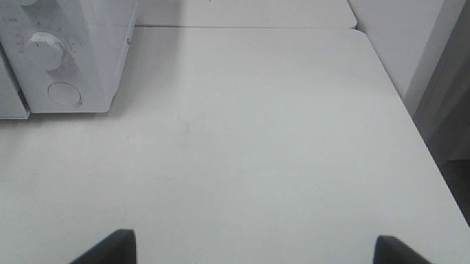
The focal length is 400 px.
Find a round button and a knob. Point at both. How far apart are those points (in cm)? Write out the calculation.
Round button: pixel (63, 93), depth ≈ 48.2 cm
Knob: pixel (45, 50), depth ≈ 42.4 cm
Offset across the image ≈ 3.7 cm
Depth offset = 48.2 - 42.4 = 5.8 cm
Straight-line distance = √(offset across the image² + depth offset²) = √(3.7² + 5.8²) = 6.9 cm
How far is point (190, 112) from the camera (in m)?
0.538
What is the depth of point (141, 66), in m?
0.603
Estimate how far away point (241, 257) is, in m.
0.395
